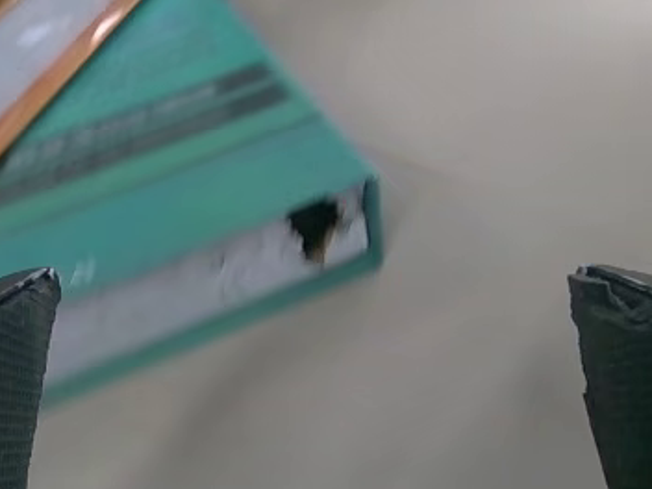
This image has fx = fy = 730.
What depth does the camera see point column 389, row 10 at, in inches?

9.6in

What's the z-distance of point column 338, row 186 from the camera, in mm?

159mm

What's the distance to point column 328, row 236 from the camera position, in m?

0.167m

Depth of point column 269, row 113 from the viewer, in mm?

180mm

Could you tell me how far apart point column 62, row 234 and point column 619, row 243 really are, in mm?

123mm

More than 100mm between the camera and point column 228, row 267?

yes

